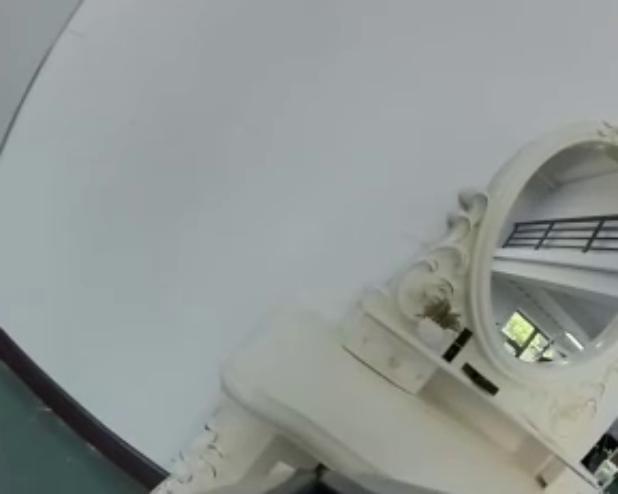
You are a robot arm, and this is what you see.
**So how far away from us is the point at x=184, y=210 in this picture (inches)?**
28.6 inches or so.

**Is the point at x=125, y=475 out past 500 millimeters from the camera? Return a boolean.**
true

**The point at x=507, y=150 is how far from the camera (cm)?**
Estimated at 65.9 centimeters.

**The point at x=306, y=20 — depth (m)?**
I'd say 0.698 meters.

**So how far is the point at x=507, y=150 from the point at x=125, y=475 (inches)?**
Just about 53.4 inches.

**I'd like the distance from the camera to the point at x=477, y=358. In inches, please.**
About 25.1 inches.

